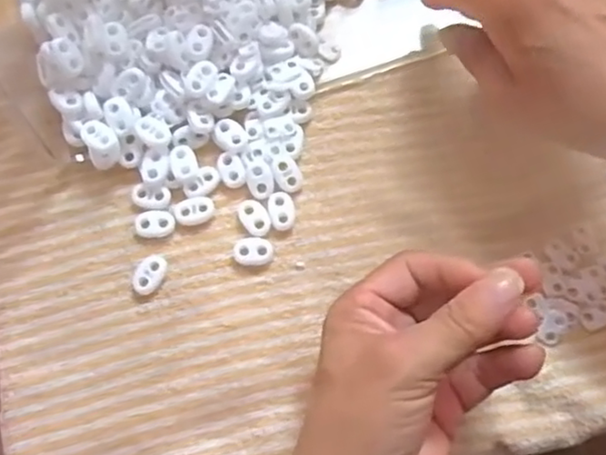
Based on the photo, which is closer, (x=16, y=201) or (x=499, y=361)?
(x=499, y=361)

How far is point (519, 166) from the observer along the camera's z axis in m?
0.383

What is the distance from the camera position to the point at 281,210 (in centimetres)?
36.9

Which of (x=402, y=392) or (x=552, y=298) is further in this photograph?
(x=552, y=298)

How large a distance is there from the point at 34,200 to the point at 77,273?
0.167ft

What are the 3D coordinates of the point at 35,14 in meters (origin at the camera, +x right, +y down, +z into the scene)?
(-0.150, -0.120, 0.352)

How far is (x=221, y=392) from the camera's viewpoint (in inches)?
13.72

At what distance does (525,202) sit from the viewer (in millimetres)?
378

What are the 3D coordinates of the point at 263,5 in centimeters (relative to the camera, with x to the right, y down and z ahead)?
(-2.3, -13.3, 37.6)

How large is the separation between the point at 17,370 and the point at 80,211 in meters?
0.092

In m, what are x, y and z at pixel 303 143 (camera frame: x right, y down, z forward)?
(0.000, -0.050, 0.378)

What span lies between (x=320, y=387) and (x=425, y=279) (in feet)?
0.227

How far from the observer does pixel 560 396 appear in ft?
1.132

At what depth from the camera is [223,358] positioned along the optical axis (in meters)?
0.353

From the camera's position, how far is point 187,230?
1.216ft

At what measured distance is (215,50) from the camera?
1.209ft

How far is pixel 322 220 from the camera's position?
37.4 cm

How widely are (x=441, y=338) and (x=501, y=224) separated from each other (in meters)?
0.132

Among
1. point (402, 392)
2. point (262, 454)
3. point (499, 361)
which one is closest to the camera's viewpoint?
point (402, 392)

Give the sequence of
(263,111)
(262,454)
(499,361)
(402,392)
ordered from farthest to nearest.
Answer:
(263,111) > (262,454) > (499,361) > (402,392)

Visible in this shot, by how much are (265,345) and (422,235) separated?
0.359ft

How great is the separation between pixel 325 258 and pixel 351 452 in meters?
0.131

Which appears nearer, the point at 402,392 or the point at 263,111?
the point at 402,392
